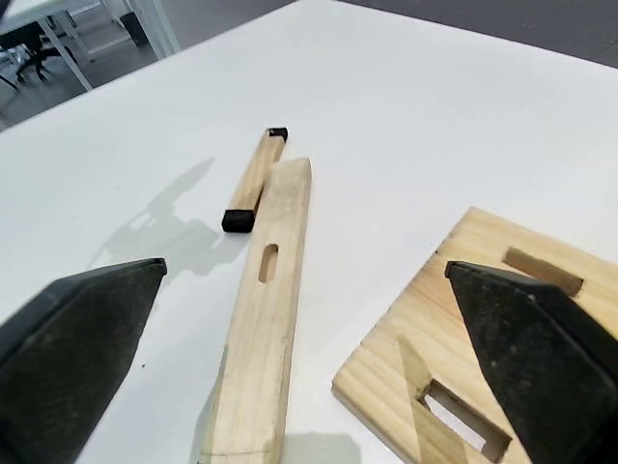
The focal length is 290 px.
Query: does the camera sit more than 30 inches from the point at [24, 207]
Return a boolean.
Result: false
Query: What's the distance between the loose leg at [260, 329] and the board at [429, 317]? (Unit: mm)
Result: 93 millimeters
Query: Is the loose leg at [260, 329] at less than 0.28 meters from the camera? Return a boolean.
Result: true
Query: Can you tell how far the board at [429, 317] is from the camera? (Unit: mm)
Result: 159 millimeters
